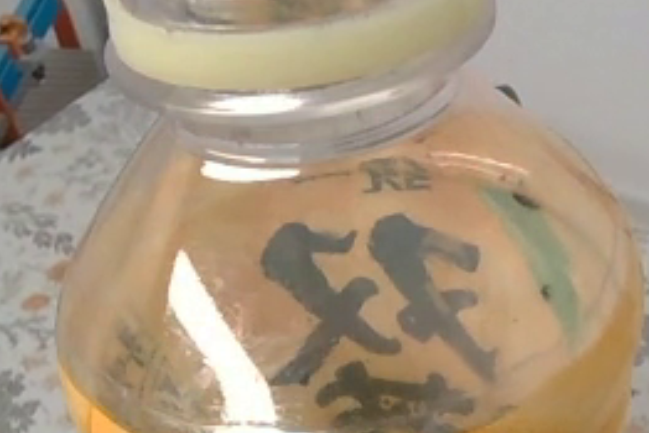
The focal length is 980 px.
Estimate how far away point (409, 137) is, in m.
0.08
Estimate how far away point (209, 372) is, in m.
0.08
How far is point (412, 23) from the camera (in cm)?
7.5
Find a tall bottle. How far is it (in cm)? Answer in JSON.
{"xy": [350, 303], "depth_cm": 7.7}
